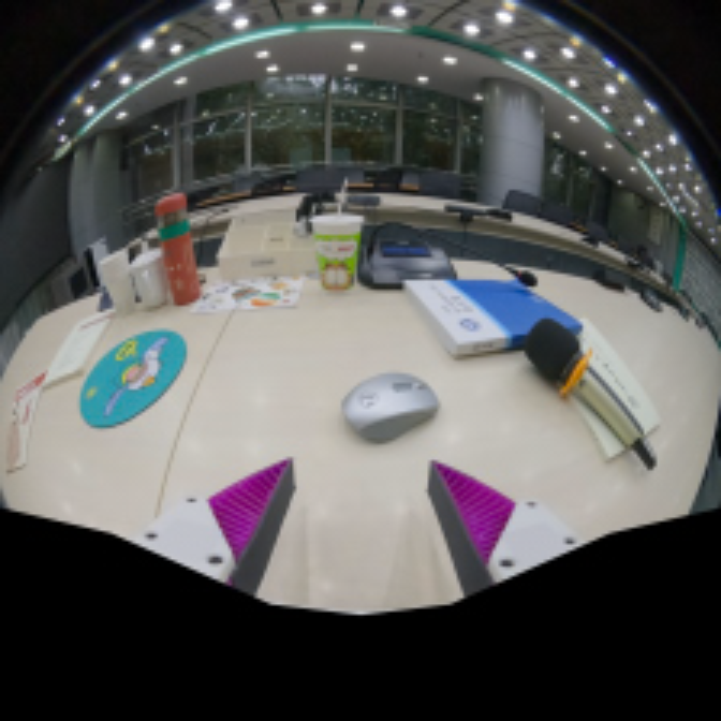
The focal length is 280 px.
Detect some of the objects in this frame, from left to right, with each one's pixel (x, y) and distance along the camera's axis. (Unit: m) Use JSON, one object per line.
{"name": "white mug", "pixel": [149, 271], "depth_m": 0.411}
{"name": "red bottle", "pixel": [172, 210], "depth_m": 0.362}
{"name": "beige cardboard box", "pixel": [249, 249], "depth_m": 0.549}
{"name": "sticker sheet", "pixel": [262, 291], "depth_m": 0.508}
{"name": "white paper", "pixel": [278, 291], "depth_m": 0.506}
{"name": "green and white cup", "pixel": [339, 233], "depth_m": 0.416}
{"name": "silver computer mouse", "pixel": [378, 410], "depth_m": 0.251}
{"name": "blue and white box", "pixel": [471, 317], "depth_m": 0.400}
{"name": "black microphone", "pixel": [526, 278], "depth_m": 0.489}
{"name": "black microphone", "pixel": [552, 349], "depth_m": 0.294}

